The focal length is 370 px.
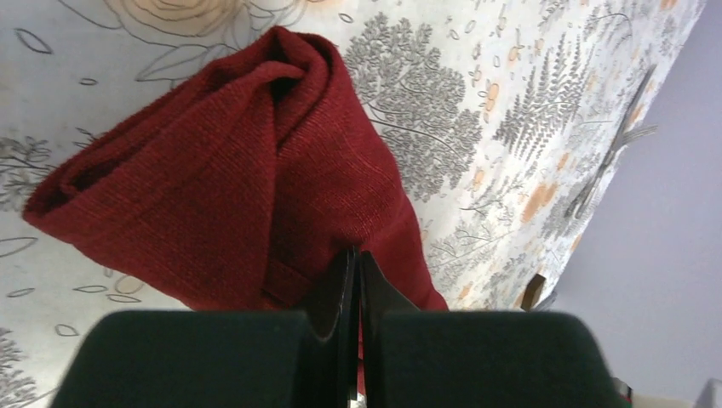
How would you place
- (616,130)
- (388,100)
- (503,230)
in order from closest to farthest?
(388,100)
(503,230)
(616,130)

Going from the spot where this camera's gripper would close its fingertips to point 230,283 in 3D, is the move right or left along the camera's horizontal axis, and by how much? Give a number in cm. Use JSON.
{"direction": "left", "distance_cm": 3.6}

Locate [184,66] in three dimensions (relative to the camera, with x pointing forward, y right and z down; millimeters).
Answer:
(96, -47, -37)

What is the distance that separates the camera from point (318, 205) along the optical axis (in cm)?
11.7

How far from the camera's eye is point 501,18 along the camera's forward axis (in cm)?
18.7

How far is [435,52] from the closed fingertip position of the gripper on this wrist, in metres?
0.096

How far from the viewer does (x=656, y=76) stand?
0.514 meters

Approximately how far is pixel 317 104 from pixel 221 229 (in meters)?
0.043

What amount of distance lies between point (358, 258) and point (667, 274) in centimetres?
76.5

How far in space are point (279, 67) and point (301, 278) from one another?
0.218 ft

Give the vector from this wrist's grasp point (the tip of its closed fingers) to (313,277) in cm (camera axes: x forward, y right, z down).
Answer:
(-2.4, -1.5, 0.5)

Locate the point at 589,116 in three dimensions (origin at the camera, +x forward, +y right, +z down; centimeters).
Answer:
(37.7, 23.6, -9.5)

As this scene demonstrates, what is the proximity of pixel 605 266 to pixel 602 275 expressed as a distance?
21 mm

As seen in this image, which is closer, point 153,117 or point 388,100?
point 153,117

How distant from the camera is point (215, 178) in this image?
9.3cm

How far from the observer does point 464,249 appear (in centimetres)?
29.2

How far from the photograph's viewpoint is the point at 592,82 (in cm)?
33.4

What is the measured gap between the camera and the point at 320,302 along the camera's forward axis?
89 mm

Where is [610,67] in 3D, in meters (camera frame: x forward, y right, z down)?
(0.353, 0.241, -0.137)

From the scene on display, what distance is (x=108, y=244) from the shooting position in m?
0.088

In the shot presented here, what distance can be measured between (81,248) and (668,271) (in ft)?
2.765

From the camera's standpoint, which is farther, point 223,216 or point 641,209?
point 641,209

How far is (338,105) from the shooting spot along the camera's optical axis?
0.106 metres

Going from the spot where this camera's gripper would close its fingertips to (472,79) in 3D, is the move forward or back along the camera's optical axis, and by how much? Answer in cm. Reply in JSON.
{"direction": "forward", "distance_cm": 4.5}

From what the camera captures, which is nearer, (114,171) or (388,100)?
(114,171)

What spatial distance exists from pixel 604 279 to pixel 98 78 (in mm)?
857

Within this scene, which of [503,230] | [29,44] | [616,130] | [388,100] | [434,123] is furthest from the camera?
[616,130]
